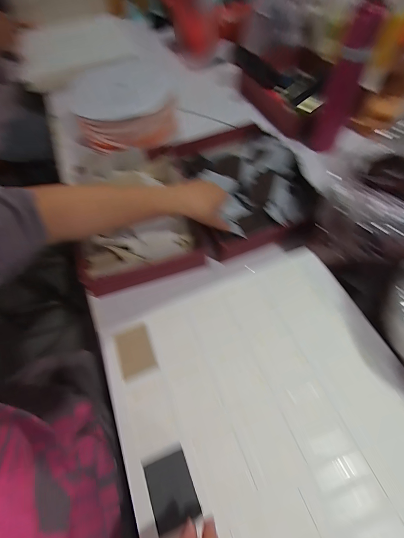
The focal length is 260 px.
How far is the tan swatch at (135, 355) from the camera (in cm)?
35.7
